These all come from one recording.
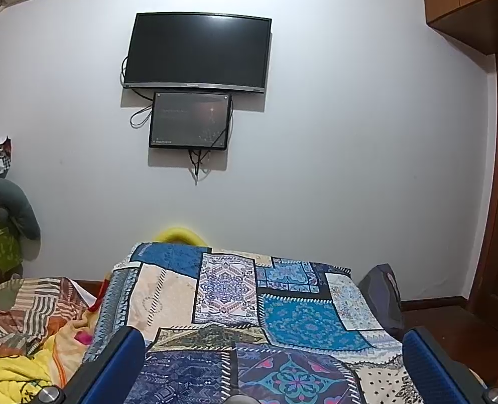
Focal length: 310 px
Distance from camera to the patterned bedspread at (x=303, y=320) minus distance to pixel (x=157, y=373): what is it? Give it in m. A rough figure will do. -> roughly 0.4 m
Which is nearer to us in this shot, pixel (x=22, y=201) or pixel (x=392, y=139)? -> pixel (x=22, y=201)
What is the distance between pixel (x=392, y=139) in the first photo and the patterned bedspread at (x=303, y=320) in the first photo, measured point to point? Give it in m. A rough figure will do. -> roughly 1.4 m
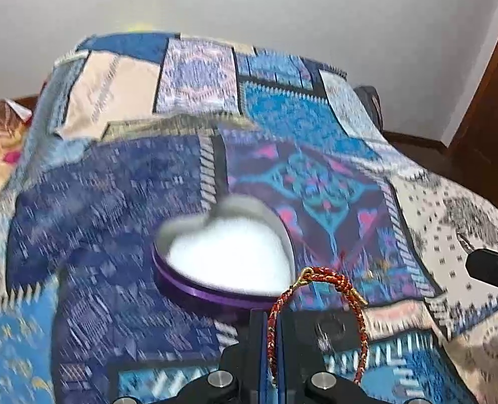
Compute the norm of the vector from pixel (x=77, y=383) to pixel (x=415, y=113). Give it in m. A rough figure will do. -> roughly 2.2 m
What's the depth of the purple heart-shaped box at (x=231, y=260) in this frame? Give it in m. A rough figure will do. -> roughly 0.2 m
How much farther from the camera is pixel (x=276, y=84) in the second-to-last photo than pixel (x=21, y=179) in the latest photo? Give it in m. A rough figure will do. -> 1.3 m
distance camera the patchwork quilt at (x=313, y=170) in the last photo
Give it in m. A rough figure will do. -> roughly 0.3 m
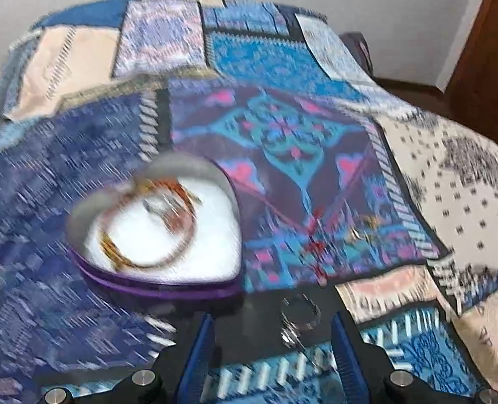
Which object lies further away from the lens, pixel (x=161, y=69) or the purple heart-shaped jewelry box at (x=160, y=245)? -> pixel (x=161, y=69)
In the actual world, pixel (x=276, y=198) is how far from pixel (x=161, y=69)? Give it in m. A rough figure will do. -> roughly 0.4 m
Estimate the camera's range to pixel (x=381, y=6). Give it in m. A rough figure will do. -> roughly 1.3 m
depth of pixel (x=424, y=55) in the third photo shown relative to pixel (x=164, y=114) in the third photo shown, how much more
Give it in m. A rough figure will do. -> roughly 1.4 m
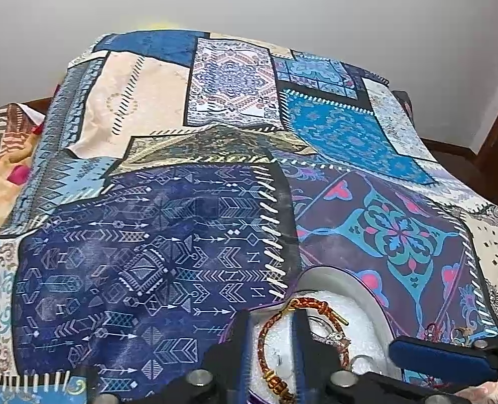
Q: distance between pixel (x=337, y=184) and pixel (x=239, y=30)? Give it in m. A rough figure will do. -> roughly 1.2 m
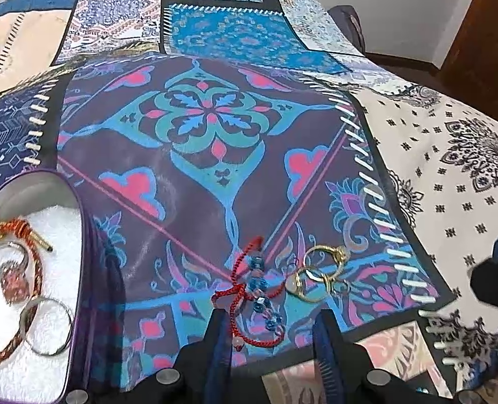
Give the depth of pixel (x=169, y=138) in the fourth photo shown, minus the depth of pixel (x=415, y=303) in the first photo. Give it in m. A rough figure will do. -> -1.5 m
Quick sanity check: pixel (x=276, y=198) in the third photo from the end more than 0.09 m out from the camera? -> yes
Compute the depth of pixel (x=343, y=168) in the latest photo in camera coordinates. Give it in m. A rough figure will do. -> roughly 0.2 m
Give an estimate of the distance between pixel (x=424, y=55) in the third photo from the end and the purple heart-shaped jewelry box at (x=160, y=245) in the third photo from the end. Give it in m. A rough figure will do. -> roughly 2.2 m
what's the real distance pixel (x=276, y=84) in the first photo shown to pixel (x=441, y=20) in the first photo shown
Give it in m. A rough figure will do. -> roughly 1.3 m
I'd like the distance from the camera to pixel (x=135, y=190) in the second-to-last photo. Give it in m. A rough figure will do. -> roughly 0.2 m
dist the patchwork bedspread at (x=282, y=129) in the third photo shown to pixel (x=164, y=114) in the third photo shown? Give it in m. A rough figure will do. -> roughly 0.1 m
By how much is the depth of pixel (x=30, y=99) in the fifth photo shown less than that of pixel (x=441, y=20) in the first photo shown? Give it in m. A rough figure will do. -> 1.3 m
